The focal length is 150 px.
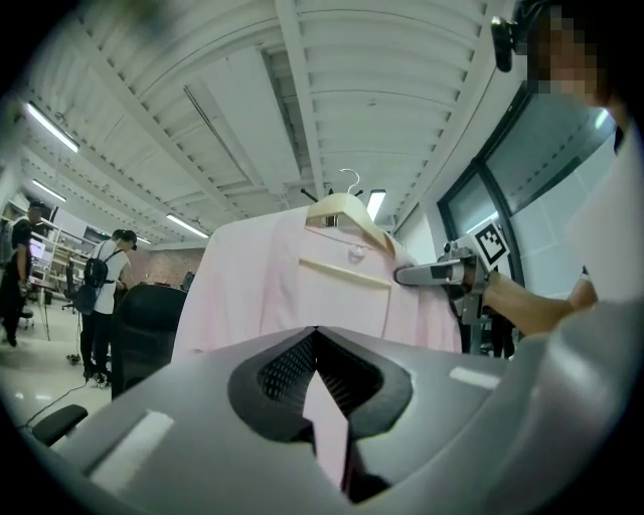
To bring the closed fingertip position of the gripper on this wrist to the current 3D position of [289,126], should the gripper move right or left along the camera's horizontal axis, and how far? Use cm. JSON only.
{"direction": "left", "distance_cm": 30.6}

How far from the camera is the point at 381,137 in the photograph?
4.712 feet

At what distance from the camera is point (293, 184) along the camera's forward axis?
7.394 ft

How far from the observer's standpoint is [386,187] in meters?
2.26

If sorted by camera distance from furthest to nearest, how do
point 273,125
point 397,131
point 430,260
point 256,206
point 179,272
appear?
point 179,272
point 256,206
point 430,260
point 397,131
point 273,125

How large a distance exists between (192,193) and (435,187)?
4.17 m

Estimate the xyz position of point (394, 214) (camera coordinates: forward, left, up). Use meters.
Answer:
(3.010, -1.634, 0.894)

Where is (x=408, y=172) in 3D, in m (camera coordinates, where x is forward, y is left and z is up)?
(1.901, -1.321, 1.244)

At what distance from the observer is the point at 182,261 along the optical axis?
12.217 ft

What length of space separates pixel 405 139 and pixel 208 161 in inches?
102.84

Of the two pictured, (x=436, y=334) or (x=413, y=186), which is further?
(x=413, y=186)

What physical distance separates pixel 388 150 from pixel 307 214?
2.04m

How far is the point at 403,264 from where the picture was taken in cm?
23.3

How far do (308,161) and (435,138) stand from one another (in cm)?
164.6

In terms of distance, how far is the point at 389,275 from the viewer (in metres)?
0.23

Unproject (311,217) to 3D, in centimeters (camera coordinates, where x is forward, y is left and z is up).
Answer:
(26.8, 1.3, 6.9)

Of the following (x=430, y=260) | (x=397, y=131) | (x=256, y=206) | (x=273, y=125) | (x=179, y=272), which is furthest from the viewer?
(x=179, y=272)

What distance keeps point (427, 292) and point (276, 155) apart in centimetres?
173.5

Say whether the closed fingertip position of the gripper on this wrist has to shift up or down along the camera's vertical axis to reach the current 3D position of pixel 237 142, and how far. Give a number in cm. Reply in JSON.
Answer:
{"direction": "up", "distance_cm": 119.4}

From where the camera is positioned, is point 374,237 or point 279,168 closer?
point 374,237

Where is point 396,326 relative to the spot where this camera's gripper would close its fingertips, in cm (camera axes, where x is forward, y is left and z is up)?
(9.1, -10.9, -5.2)

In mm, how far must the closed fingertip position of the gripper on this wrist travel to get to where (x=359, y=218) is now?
207

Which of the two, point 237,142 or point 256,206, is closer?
point 237,142

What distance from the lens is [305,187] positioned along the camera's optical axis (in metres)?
2.33

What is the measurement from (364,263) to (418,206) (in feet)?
9.28

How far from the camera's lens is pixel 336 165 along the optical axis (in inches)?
74.94

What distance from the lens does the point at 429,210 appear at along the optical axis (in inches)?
81.54
